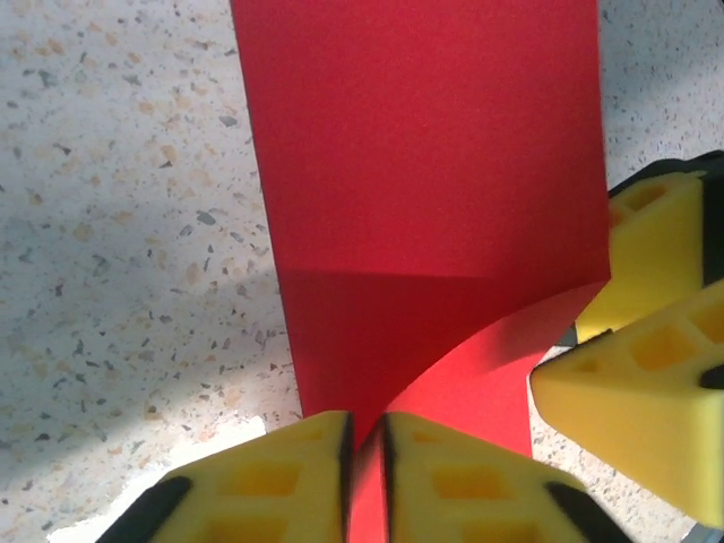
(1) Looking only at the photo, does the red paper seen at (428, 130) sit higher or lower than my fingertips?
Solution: In the photo, the red paper seen at (428, 130) appears higher than the fingertips.
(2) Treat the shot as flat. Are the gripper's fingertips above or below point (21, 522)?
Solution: In the shot, the gripper's fingertips are above point (21, 522).
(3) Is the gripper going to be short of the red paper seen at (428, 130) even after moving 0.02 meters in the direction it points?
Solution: yes
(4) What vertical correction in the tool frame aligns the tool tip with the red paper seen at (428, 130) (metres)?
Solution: Should be 0.053 meters up.
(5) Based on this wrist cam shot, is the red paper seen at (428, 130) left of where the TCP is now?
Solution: no
